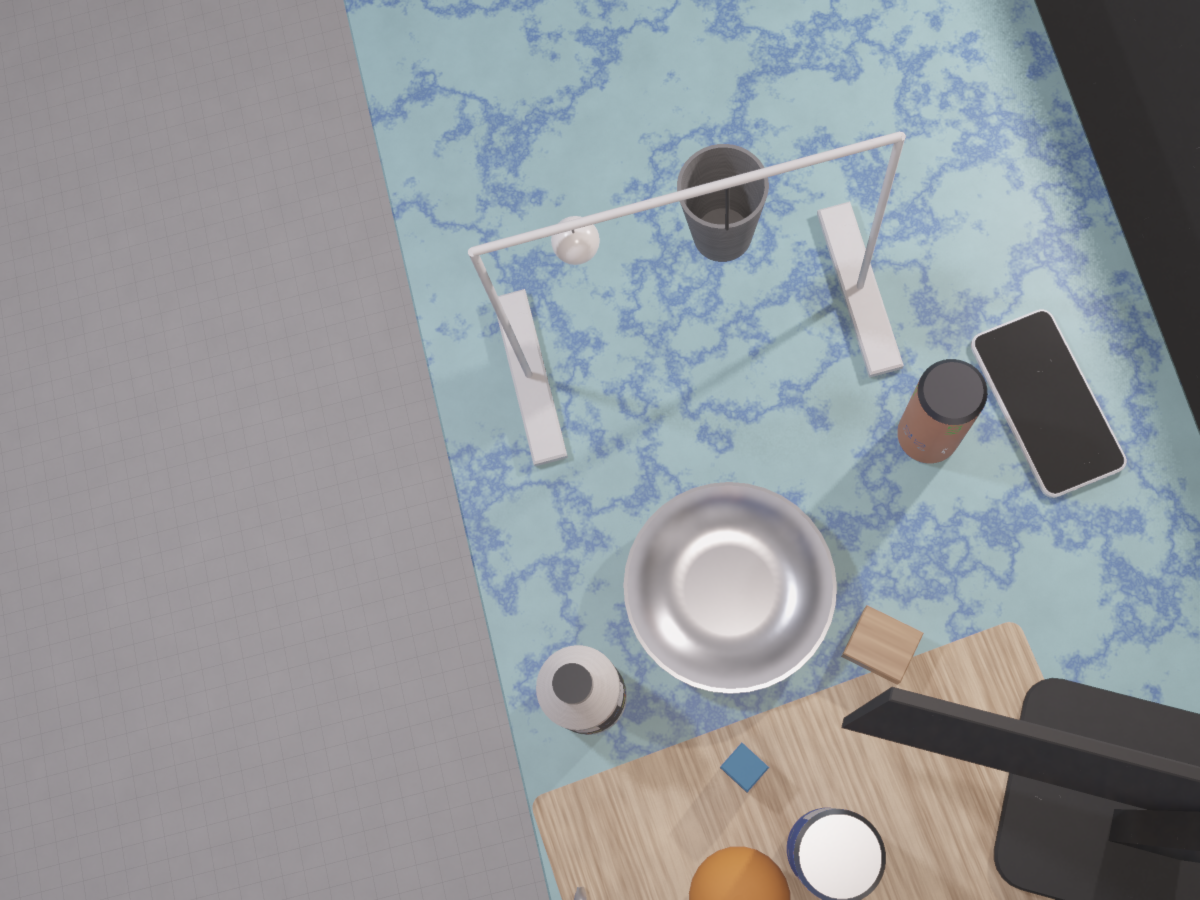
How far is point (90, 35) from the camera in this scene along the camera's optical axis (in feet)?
7.504

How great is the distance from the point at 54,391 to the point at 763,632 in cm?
141.7

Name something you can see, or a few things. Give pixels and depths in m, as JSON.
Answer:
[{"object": "bowl", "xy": [730, 587], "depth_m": 1.159}, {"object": "block", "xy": [882, 644], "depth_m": 1.115}]

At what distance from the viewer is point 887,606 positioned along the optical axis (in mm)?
1147

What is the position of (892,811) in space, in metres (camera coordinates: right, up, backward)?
(0.236, -0.292, -1.107)

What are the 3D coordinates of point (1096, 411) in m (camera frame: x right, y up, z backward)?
(0.421, 0.033, -1.164)

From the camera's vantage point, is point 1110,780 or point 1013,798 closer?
point 1110,780

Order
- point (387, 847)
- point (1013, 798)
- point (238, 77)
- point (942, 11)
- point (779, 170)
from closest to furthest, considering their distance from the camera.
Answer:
1. point (779, 170)
2. point (1013, 798)
3. point (942, 11)
4. point (387, 847)
5. point (238, 77)

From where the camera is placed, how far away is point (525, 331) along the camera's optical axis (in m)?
1.222

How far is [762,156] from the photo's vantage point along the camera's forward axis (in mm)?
1256

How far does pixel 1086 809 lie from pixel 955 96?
633 millimetres

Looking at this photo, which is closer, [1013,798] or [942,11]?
[1013,798]

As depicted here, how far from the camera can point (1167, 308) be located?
56.52 inches

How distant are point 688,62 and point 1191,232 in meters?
0.517

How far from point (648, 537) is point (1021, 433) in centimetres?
32.9

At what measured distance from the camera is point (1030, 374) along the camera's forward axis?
3.861 ft

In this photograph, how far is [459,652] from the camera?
1.982 m

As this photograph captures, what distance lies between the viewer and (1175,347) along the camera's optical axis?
1442mm
